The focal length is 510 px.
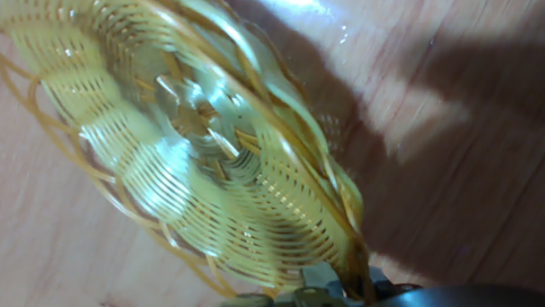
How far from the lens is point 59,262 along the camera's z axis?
33.2 cm

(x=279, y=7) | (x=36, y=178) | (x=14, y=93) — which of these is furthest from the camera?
(x=36, y=178)

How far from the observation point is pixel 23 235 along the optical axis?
1.085ft

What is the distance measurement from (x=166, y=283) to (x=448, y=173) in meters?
0.185

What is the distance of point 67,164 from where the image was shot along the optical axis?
313mm

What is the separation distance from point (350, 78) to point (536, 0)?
9.6cm

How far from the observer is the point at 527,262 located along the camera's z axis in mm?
293

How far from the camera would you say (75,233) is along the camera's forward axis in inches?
12.80

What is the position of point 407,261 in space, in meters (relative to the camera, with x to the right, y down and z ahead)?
(0.079, 0.063, 0.302)

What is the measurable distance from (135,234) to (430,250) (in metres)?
0.179

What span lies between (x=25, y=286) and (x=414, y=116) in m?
0.275

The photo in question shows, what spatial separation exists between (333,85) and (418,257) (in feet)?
0.369

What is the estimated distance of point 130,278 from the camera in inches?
12.93

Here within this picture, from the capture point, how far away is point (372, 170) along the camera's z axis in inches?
11.44

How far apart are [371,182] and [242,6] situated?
121 mm

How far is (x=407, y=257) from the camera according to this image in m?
0.301

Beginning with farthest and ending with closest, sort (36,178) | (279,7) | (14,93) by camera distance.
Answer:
1. (36,178)
2. (14,93)
3. (279,7)

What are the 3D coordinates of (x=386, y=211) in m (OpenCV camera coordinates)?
(0.065, 0.033, 0.296)

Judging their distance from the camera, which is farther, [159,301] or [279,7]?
[159,301]

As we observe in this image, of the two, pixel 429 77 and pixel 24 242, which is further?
pixel 24 242

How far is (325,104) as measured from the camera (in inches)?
11.18

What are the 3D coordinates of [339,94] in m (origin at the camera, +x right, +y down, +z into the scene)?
(0.036, -0.032, 0.282)

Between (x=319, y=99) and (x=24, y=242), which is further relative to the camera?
(x=24, y=242)
